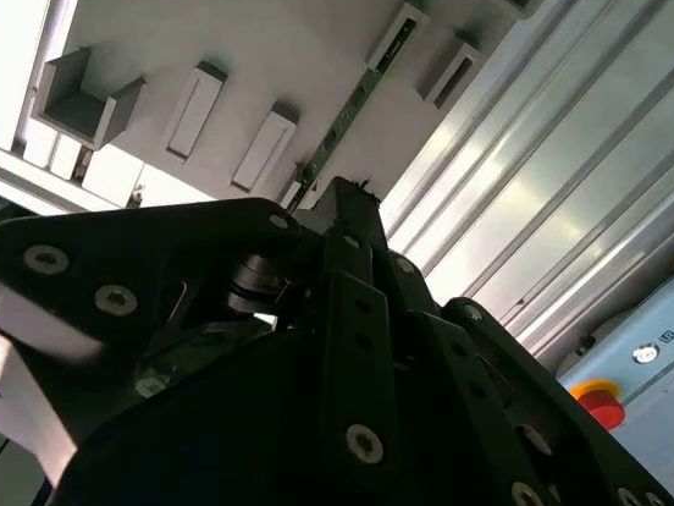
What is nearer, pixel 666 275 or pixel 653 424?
pixel 666 275

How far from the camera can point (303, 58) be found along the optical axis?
0.864 ft

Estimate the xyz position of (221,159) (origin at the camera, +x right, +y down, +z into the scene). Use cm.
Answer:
(-7.2, -5.8, 29.5)

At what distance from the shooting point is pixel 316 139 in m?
0.289

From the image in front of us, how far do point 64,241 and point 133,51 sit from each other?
228 millimetres

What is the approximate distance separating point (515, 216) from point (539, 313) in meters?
0.089

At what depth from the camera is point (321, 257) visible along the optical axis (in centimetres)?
10.9

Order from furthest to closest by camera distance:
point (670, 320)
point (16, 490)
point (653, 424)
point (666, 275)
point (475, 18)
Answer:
point (16, 490) → point (653, 424) → point (666, 275) → point (670, 320) → point (475, 18)

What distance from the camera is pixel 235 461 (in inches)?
2.44

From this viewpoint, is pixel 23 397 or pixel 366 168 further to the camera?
pixel 366 168

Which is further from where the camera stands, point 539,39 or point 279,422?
point 539,39

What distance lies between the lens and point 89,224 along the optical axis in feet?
0.266

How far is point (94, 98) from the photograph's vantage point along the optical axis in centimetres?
27.5

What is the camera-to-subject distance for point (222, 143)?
0.289 metres

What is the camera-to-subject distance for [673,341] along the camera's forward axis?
0.333 meters

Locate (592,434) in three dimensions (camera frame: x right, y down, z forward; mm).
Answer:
(49, 34, 95)

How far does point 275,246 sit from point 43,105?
0.207 m

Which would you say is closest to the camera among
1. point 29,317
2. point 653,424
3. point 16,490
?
point 29,317

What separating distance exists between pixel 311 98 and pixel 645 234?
24.3cm

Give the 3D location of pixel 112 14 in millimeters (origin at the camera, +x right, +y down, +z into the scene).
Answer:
(-122, -130, 251)

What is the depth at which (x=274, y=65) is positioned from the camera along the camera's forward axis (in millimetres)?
265

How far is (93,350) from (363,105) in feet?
0.781

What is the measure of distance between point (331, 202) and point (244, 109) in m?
0.156
